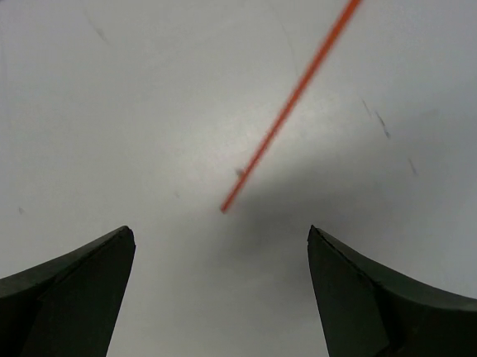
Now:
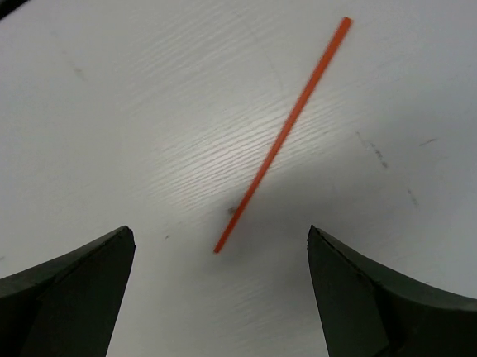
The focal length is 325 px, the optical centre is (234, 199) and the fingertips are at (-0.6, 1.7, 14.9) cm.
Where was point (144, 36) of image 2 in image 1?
[165, 1]
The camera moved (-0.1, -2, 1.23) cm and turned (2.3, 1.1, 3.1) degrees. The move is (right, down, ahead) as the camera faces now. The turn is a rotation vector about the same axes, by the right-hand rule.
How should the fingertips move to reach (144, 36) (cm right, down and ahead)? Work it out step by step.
In image 1: (165, 1)
Lens distortion: too large to triangulate
Estimated depth ≈ 24.0 cm
Right of the camera ≈ -6.7 cm
Down from the camera ≈ -12.2 cm
From the fingertips = (right, down, depth) − fingertips = (-6.7, -12.2, 24.0) − (-0.6, 1.7, 14.9) = (-6.1, -13.9, 9.1) cm
Between the fingers? no
